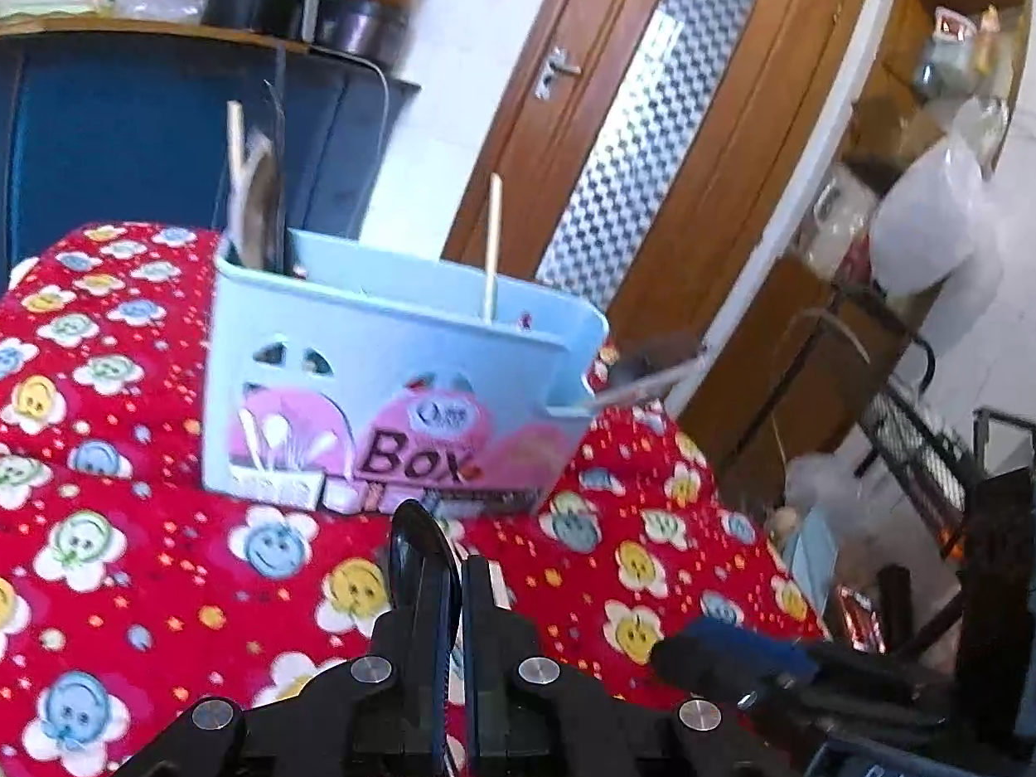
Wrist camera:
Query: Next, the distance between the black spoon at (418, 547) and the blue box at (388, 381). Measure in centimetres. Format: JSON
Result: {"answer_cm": 9.3}
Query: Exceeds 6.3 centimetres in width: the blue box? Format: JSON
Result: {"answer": true}
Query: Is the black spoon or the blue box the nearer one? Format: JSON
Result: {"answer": "black spoon"}
